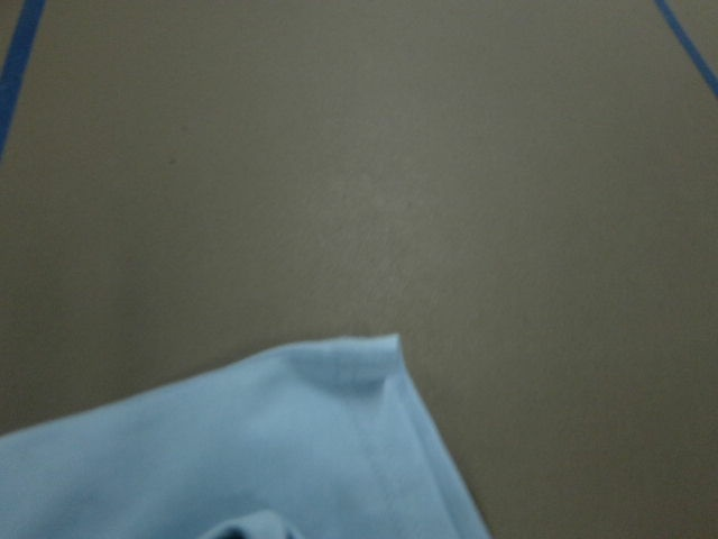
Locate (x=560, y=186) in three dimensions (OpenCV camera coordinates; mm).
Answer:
(101, -41, 263)

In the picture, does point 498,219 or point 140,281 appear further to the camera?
point 498,219

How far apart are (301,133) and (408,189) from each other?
60 millimetres

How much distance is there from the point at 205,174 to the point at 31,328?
0.303ft

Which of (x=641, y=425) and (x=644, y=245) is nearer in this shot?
(x=641, y=425)

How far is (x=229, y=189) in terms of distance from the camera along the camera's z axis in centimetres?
22.9

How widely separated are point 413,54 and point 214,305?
0.191 m

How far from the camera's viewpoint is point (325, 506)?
6.60 inches

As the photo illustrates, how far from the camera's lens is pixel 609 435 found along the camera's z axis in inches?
7.81

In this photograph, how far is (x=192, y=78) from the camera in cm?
26.1

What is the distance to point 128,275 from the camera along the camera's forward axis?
0.200 meters

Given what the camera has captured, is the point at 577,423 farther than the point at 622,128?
No

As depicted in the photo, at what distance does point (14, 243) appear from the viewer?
200mm

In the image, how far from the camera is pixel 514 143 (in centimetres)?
27.4

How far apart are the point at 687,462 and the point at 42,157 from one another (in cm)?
28.9

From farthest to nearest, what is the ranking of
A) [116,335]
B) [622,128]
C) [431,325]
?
[622,128]
[431,325]
[116,335]

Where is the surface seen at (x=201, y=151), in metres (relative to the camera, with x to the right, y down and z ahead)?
(-0.073, -0.054, 0.238)

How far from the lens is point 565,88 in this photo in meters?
0.306

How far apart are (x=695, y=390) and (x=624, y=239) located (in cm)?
7.5

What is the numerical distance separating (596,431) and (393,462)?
0.267 ft

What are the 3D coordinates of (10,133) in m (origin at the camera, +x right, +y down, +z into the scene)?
(-0.153, -0.059, 0.226)

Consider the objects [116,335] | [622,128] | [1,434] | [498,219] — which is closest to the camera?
[1,434]

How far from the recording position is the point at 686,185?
0.914 ft
